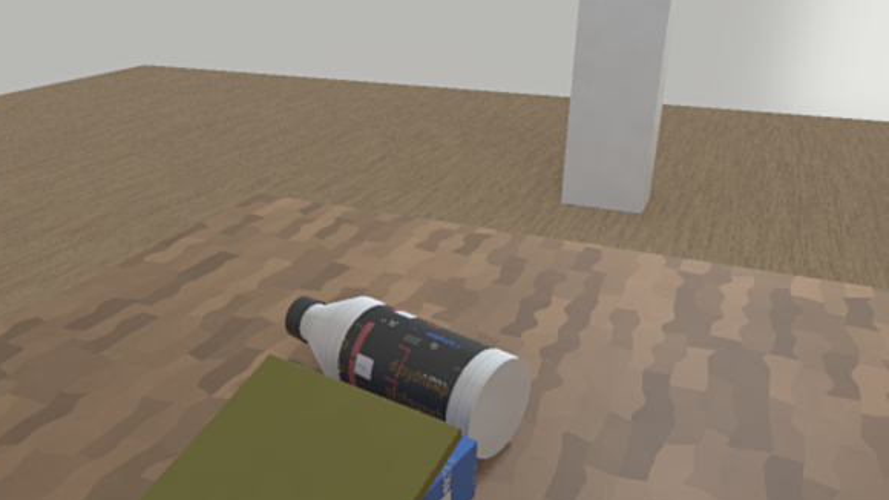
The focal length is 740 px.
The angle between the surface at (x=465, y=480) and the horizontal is 90 degrees.
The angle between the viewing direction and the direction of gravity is 67 degrees.
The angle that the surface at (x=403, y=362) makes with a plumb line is 40 degrees.
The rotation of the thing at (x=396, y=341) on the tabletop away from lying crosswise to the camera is 39 degrees.
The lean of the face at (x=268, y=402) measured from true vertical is 70 degrees.
